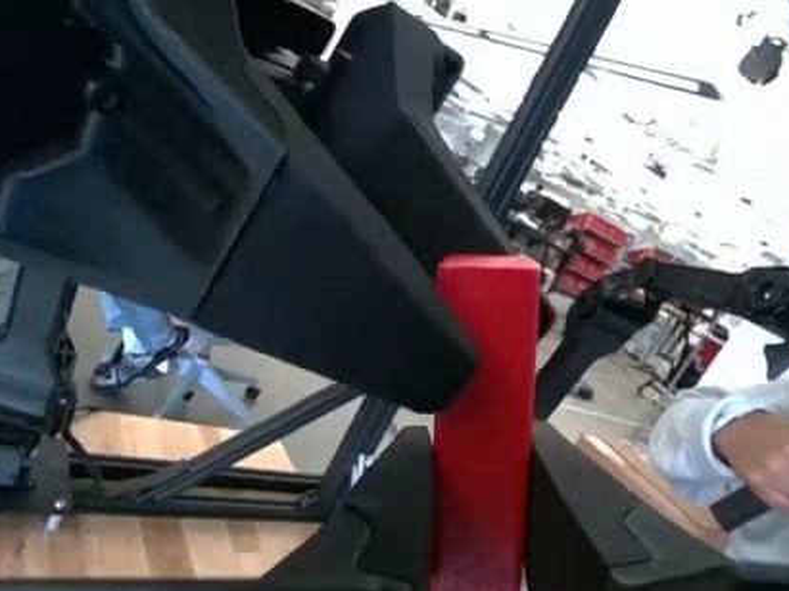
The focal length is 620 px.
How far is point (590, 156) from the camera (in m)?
4.808
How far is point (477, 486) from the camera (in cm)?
9.5
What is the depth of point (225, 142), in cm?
7.9
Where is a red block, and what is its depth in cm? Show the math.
Position in the image: (486, 284)
Edge pixels: (434, 448), (528, 451)
Size in the image = sqrt((528 - 434)^2 + (451 - 448)^2) = 94 px
Actual size: about 1.4 cm
Depth = focal length * actual size / size in the image = 620 * 1.4 / 94 = 9.2 cm
